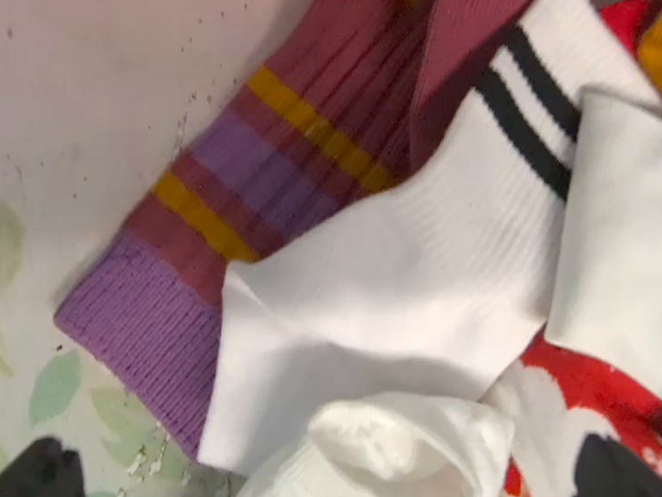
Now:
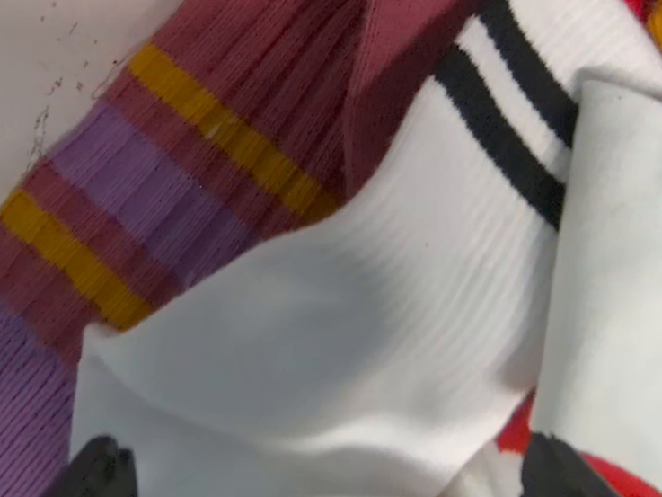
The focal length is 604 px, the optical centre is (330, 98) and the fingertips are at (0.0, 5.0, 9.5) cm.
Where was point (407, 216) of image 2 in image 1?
[454, 189]
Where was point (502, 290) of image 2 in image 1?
[525, 243]
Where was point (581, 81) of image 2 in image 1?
[583, 94]
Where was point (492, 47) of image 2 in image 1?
[516, 69]
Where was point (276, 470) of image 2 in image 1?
[361, 369]
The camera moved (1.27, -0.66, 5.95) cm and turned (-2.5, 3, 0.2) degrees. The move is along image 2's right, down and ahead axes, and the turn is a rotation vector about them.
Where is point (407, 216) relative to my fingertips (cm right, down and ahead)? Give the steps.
Same point in image 1: (454, 189)
Lens distortion: small
Corrected for the turn = (454, 189) rotated by (2.5, -3, -0.2) degrees = (421, 161)
Parallax in y = 161 - 216 = -55 px
Pixels from centre = 161 - 98 = 63 px
Depth = (focal length * move down - pixels from centre * move ahead) / parallax = (604 * (-0.66) - 63 * 5.95) / (-55) = (-398.64 - 374.85) / (-55) = -773.49 / (-55) = 14.1 cm
Right of the camera ~ 1.8 cm
Down from the camera ~ 2.6 cm
From the fingertips = (right, down, depth) - fingertips = (1.8, 2.6, 14.1) - (0.0, 5.0, 9.5) = (1.8, -2.4, 4.6) cm
If I closed now, would that point be between the fingertips? no
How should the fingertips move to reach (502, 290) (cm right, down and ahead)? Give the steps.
Same point in image 1: (525, 243)
Lens distortion: small
Corrected for the turn = (525, 243) rotated by (2.5, -3, -0.2) degrees = (489, 213)
Parallax in y = 213 - 290 = -77 px
Pixels from centre = 213 - 98 = 115 px
Depth = (focal length * move down - pixels from centre * move ahead) / parallax = (604 * (-0.66) - 115 * 5.95) / (-77) = (-398.64 - 684.25) / (-77) = -1082.89 / (-77) = 14.1 cm
Right of the camera ~ 4.0 cm
Down from the camera ~ 4.2 cm
From the fingertips = (right, down, depth) - fingertips = (4.0, 4.2, 14.1) - (0.0, 5.0, 9.5) = (4.0, -0.8, 4.6) cm
If I closed now, would that point be between the fingertips? no
